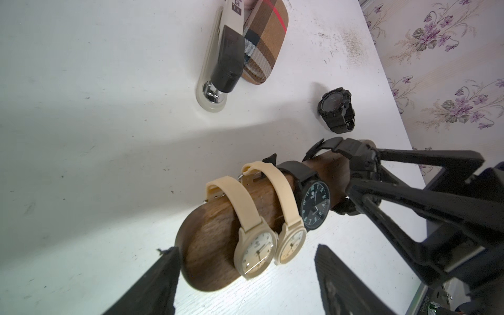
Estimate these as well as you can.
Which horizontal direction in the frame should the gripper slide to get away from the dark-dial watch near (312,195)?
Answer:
Left
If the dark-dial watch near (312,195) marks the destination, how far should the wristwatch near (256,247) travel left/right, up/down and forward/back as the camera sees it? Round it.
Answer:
Right by 5 cm, then up by 2 cm, then forward by 3 cm
